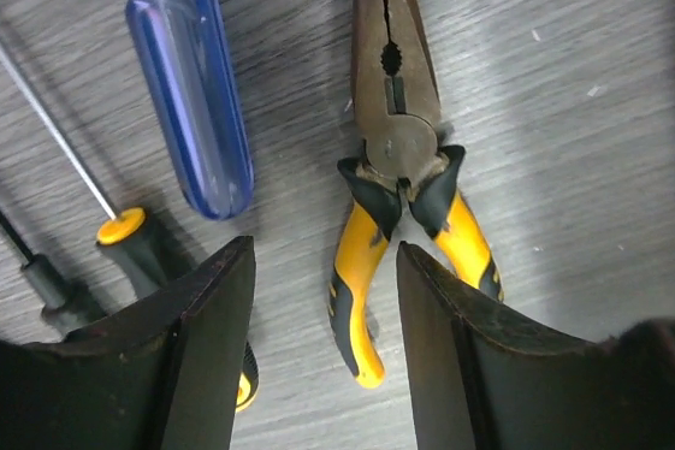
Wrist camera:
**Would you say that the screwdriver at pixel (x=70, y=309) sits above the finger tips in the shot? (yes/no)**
No

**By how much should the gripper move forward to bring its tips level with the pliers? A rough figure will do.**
About 8 millimetres

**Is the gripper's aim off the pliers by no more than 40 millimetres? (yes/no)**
No

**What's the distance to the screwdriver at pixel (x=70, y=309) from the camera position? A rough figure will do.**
About 154 millimetres

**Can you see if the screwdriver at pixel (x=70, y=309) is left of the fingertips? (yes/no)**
Yes

